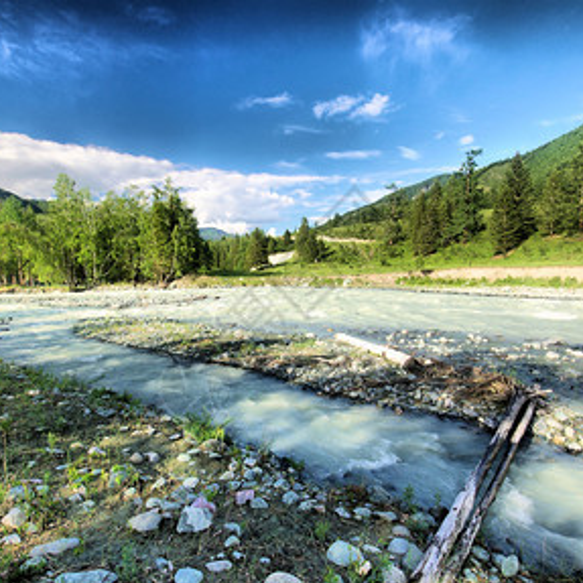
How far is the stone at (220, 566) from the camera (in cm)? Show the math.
Endpoints: (205, 567), (233, 565)
Physical span ≈ 21.5 cm
Span in the image = √((233 - 205)² + (567 - 565)²) = 28 px
Focal length ≈ 320 px
Distance = focal length × physical span / span in the image = 320 × 21.5 / 28 = 245.7 cm
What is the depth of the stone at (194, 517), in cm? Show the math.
Endpoints: (178, 519), (212, 519)
Physical span ≈ 31.5 cm
Span in the image = 212 - 178 = 34 px
Distance = focal length × physical span / span in the image = 320 × 31.5 / 34 = 296.5 cm
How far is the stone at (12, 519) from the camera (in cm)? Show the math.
Endpoints: (1, 518), (27, 518)
Physical span ≈ 22.5 cm
Span in the image = 27 - 1 = 26 px
Distance = focal length × physical span / span in the image = 320 × 22.5 / 26 = 276.9 cm
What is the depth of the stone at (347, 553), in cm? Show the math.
Endpoints: (326, 554), (362, 554)
Physical span ≈ 31.3 cm
Span in the image = 362 - 326 = 36 px
Distance = focal length × physical span / span in the image = 320 × 31.3 / 36 = 278.2 cm
